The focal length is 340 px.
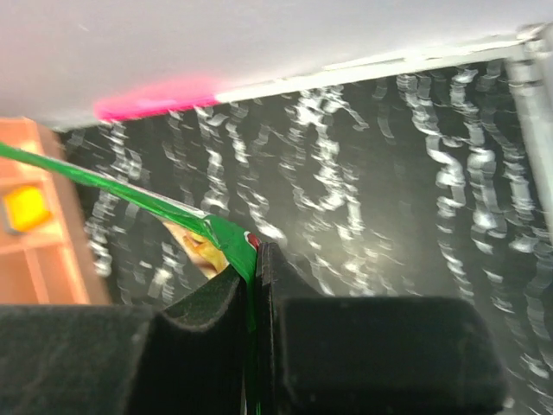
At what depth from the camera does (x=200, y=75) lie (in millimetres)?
419

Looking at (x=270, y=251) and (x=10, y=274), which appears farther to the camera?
(x=10, y=274)

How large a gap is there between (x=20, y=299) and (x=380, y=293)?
384 millimetres

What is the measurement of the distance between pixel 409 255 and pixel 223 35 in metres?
0.32

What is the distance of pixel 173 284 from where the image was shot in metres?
0.40

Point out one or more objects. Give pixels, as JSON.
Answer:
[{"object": "green foil", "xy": [217, 232]}]

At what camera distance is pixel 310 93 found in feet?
1.41

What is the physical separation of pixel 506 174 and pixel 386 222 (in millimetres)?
151

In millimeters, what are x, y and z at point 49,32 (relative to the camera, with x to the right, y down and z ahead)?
(-222, -174, 328)

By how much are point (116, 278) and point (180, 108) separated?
0.23 meters

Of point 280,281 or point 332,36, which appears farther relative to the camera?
point 332,36

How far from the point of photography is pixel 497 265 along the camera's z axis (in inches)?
14.83

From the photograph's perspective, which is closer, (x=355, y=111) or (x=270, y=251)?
(x=270, y=251)

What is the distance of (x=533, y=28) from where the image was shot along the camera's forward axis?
0.41 metres

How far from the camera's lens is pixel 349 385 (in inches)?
1.20

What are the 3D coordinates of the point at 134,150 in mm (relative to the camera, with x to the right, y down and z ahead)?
(-185, -78, 438)

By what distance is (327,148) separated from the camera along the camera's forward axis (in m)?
0.42

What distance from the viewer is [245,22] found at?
1.139 feet
